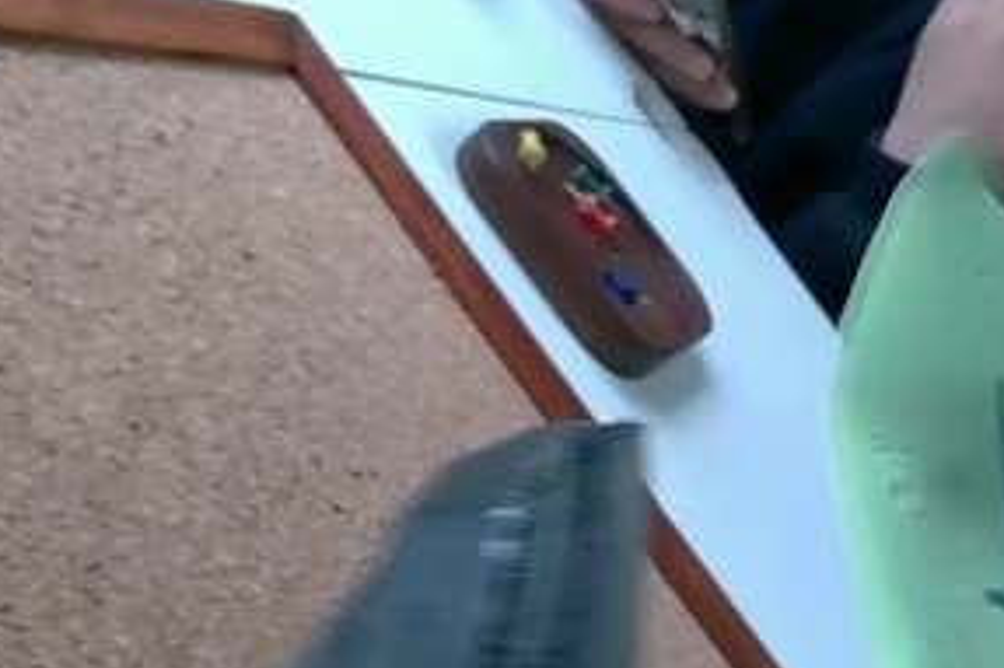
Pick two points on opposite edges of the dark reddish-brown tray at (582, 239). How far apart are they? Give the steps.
True size ≈ 8.5 cm
Edges: (496, 124), (671, 356)
Apparent size = √((671 − 496)² + (356 − 124)²) = 291 px
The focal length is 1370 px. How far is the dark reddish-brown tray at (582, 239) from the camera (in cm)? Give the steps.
Distance = focal length × true size / apparent size = 1370 × 8.5 / 291 = 40.0 cm
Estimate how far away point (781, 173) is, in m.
0.712
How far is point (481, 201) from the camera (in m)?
0.379
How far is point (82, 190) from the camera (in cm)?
22.8
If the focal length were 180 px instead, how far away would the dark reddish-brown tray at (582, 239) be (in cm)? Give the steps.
Distance = focal length × true size / apparent size = 180 × 8.5 / 291 = 5.3 cm
